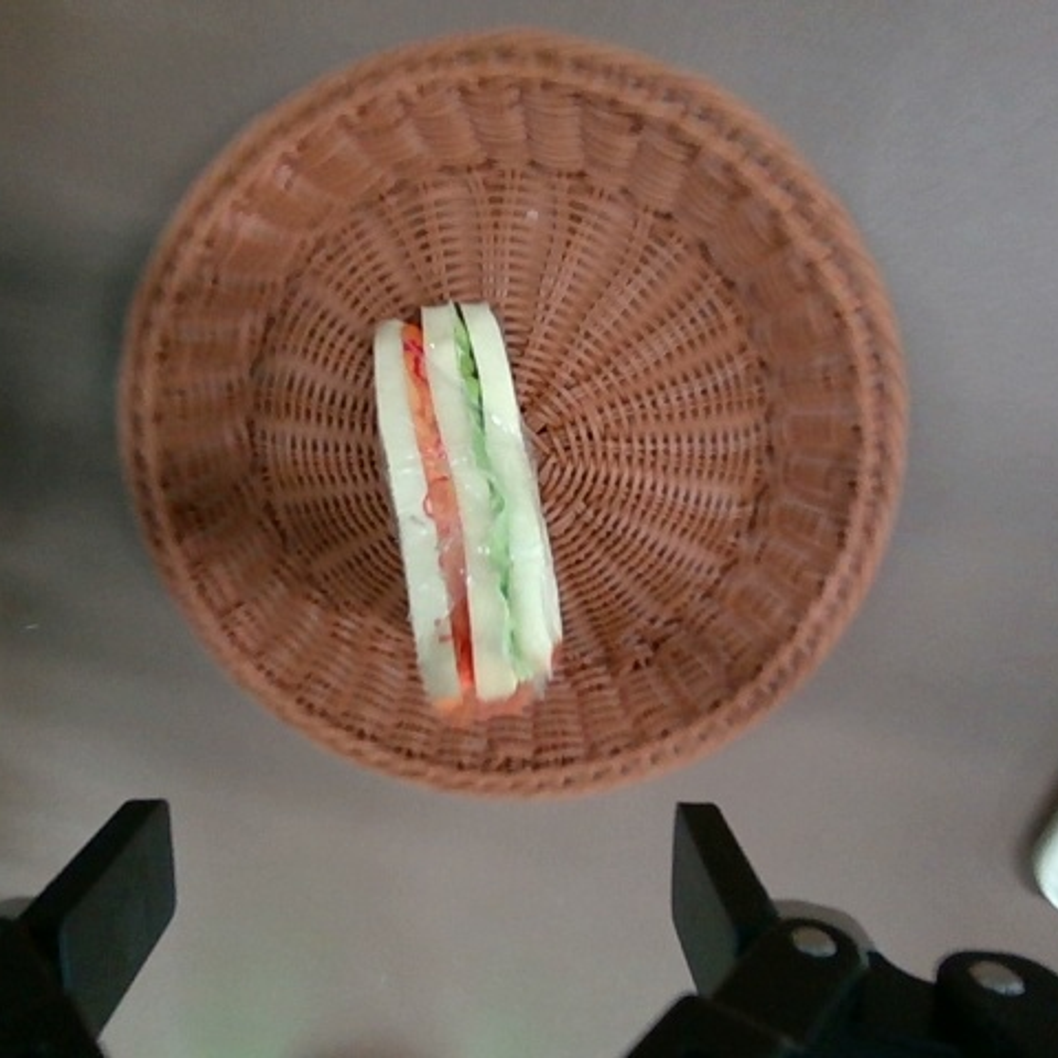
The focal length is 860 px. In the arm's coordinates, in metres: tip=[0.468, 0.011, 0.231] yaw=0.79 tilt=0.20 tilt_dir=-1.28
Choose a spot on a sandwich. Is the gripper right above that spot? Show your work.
Sandwich: pixel (466, 516)
Where the gripper would land: (489, 576)
Gap right in the image ≈ -0.009 m
Gap up in the image ≈ 0.016 m
Image right, in the arm's axes = (cos(yaw), sin(yaw)) = (cos(0.79), sin(0.79)) = (0.704, 0.710)
Image up, in the arm's axes = (-sin(yaw), cos(yaw)) = (-0.710, 0.704)
Move = gap right × image right + gap up × image up = -0.009 × (0.704, 0.710) + 0.016 × (-0.710, 0.704) = (-0.018, 0.005) m
Target = tip + move = (0.468, 0.011) + (-0.018, 0.005) = (0.450, 0.016) m
Length of the move = √((-0.018)² + 0.005²) = 0.019 m
Lined up (within 0.02 m)? 0.019 < 0.02, so yes
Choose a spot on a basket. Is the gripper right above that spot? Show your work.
Basket: pixel (750, 287)
Where the gripper would land: (489, 576)
Gap right in the image ≈ 0.092 m
Gap up in the image ≈ 0.085 m
Image right, in the arm's axes = (cos(yaw), sin(yaw)) = (cos(0.79), sin(0.79)) = (0.704, 0.710)
Image up, in the arm's axes = (-sin(yaw), cos(yaw)) = (-0.710, 0.704)
Move = gap right × image right + gap up × image up = 0.092 × (0.704, 0.710) + 0.085 × (-0.710, 0.704) = (0.004, 0.125) m
Target = tip + move = (0.468, 0.011) + (0.004, 0.125) = (0.472, 0.136) m
Length of the move = √(0.004² + 0.125²) = 0.125 m
Lined up (within 0.02 m)? 0.125 ≥ 0.02, so no
